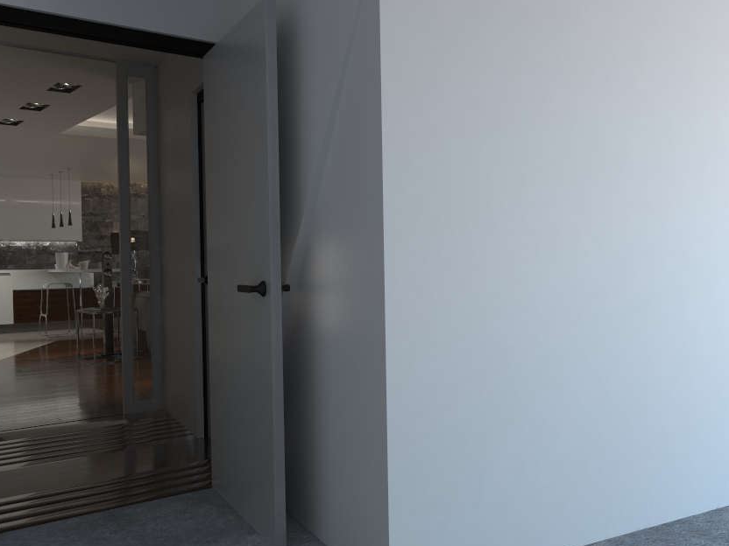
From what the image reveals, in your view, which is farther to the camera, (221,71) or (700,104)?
(221,71)

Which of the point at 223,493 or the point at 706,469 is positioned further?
the point at 223,493

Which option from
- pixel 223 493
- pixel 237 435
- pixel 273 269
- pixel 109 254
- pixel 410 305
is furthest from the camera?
pixel 109 254

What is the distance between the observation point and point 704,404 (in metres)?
3.05

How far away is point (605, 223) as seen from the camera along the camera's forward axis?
2805 mm

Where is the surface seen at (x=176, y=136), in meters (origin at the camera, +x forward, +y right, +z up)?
(5.22, -1.22, 0.89)

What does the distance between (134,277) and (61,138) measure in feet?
13.7

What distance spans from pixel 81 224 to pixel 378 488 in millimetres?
12756

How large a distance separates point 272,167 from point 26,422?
358cm

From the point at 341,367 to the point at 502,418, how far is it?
592mm

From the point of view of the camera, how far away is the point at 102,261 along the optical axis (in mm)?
9436

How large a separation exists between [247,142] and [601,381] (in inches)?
65.0

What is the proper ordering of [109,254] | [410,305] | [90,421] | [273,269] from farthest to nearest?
[109,254]
[90,421]
[273,269]
[410,305]

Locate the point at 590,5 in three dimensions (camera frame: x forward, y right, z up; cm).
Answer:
(277, 83, 99)

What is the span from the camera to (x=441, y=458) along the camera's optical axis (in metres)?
2.50

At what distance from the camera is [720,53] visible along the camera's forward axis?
3.08 meters

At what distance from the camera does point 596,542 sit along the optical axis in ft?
9.15

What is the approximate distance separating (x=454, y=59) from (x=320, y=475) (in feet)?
5.26

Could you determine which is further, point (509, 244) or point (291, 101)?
point (291, 101)

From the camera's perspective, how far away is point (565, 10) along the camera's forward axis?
2716mm

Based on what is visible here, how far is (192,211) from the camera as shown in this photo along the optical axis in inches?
190

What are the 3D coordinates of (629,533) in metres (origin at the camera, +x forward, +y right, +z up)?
(2.87, 1.01, -1.00)

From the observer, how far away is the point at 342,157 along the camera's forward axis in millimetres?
2694
